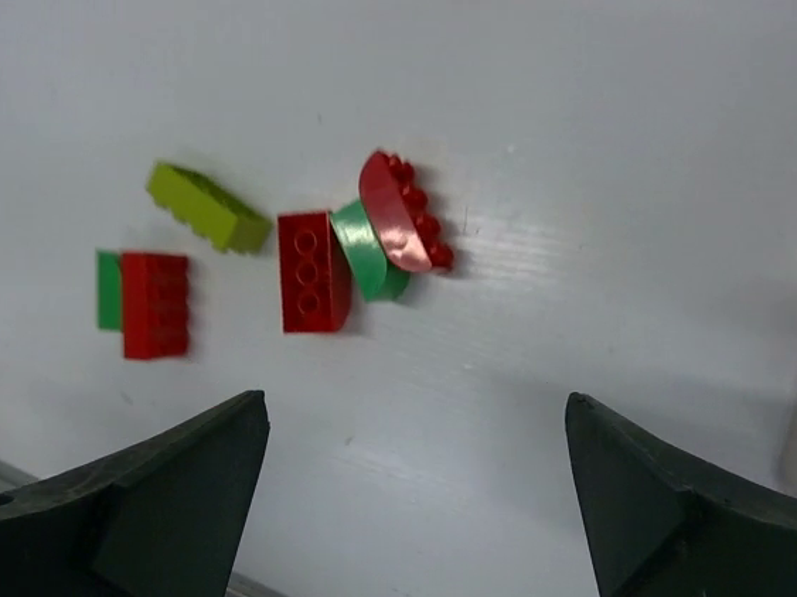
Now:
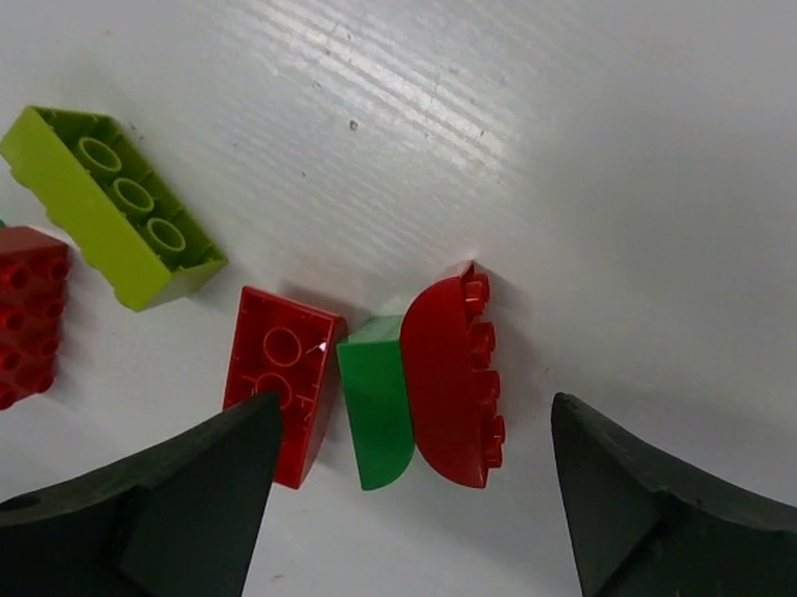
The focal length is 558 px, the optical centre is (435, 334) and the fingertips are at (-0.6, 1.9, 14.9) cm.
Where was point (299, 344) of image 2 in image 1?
[314, 235]
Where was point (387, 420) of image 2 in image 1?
[366, 247]
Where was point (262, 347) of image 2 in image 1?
[295, 247]
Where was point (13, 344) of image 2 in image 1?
[163, 315]
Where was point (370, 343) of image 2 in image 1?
[345, 205]
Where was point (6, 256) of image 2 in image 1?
[154, 256]
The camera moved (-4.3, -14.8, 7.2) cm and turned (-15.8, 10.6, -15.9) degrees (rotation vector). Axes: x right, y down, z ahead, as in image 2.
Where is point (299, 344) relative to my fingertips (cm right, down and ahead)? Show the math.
Match in image 1: (314, 235)
Lens distortion: small
Corrected for the turn = (314, 235) rotated by (15.8, -10.6, 15.9) degrees = (243, 2)
Disparity in y = 2 - 344 = -342 px
Pixels from centre = 2 - 334 = -332 px
Depth = (focal length * move down - pixels from centre * move ahead) / disparity = (558 * (-14.8) - (-332) * 7.2) / (-342) = (-8258.4 - (-2390.4)) / (-342) = -5868 / (-342) = 17.2 cm
Right of the camera = (x - centre x) * depth / focal length = (299 - 435) * 17.2 / 558 = -4.2 cm
Down from the camera = (y - centre y) * depth / focal length = (344 - 334) * 17.2 / 558 = 0.3 cm
Offset = (right, down, depth) - fingertips = (-4.2, 0.3, 17.2) - (-0.6, 1.9, 14.9) = (-3.6, -1.6, 2.3) cm
If I closed now, would that point be between the fingertips? no
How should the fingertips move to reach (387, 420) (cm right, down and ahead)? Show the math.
Match in image 1: (366, 247)
Lens distortion: small
Corrected for the turn = (366, 247) rotated by (15.8, -10.6, 15.9) degrees = (300, 38)
Disparity in y = 38 - 420 = -382 px
Pixels from centre = 38 - 334 = -296 px
Depth = (focal length * move down - pixels from centre * move ahead) / disparity = (558 * (-14.8) - (-296) * 7.2) / (-382) = (-8258.4 - (-2131.2)) / (-382) = -6127.2 / (-382) = 16.0 cm
Right of the camera = (x - centre x) * depth / focal length = (387 - 435) * 16.0 / 558 = -1.4 cm
Down from the camera = (y - centre y) * depth / focal length = (420 - 334) * 16.0 / 558 = 2.5 cm
Offset = (right, down, depth) - fingertips = (-1.4, 2.5, 16.0) - (-0.6, 1.9, 14.9) = (-0.8, 0.6, 1.1) cm
If I closed now, would that point be between the fingertips? maybe
